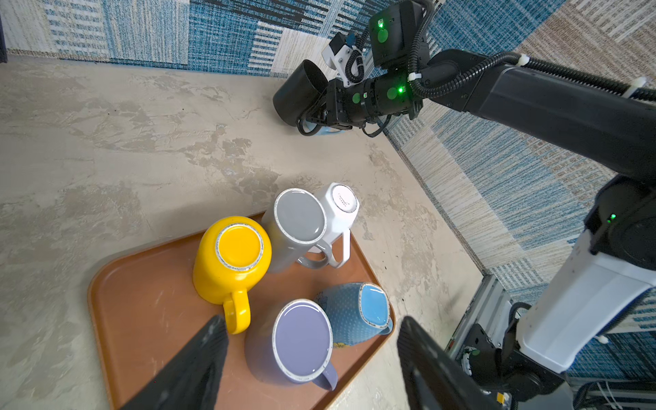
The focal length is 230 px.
1. Where in the image do you see the black mug, and how far from the camera (in inches)?
(299, 94), 17 inches
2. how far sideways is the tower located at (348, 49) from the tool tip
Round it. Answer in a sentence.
I'd need a view that shows the tower, and this one doesn't.
